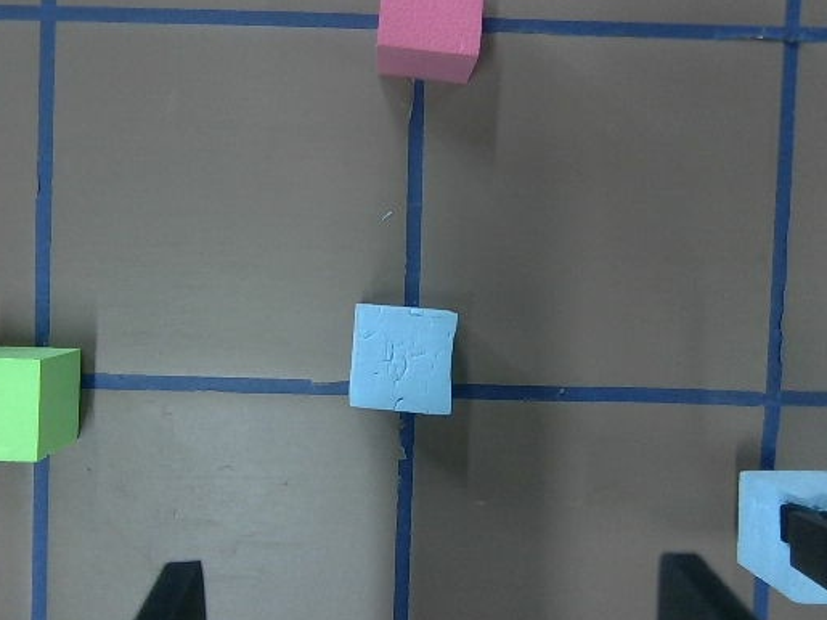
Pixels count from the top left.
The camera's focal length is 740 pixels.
Query: Is the blue block at <402, 342> more than 4 inches in width?
A. No B. Yes
Result: A. No
Query: Depth of the blue block at <402, 342> from the viewer?
A. 17 inches B. 58 inches C. 9 inches D. 31 inches
Result: A. 17 inches
